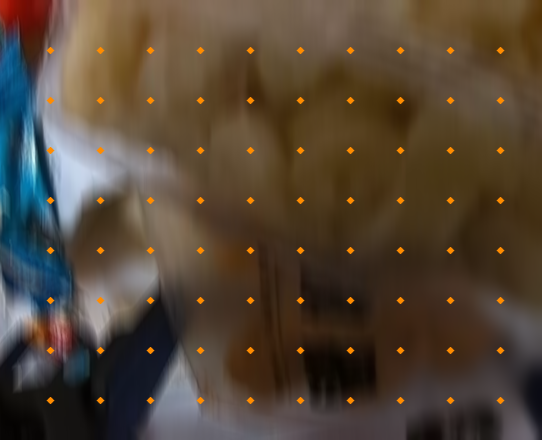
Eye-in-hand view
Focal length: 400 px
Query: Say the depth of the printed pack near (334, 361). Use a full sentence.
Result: From where the picture was taken, the printed pack near (334, 361) is about 84 millimetres away.
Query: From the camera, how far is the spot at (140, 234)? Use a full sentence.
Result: From the lens, the spot at (140, 234) is about 125 millimetres away.
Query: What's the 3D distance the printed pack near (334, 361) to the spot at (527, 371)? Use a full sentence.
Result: The Euclidean distance from the printed pack near (334, 361) to the spot at (527, 371) measures 46 millimetres.
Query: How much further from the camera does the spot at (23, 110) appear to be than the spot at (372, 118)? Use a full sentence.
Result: Measured from the camera, the spot at (23, 110) sits behind the spot at (372, 118) by 30 millimetres.
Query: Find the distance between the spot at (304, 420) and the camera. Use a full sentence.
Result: Along the camera's viewing axis, the spot at (304, 420) is 94 millimetres out.
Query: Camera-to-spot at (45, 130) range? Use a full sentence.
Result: The spot at (45, 130) has a depth from the camera of 91 millimetres.
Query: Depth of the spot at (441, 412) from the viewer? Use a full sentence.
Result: The spot at (441, 412) appears at a camera distance of 81 millimetres.
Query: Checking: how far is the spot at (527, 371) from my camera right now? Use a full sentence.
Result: Looking through the camera, the spot at (527, 371) is about 75 millimetres away.
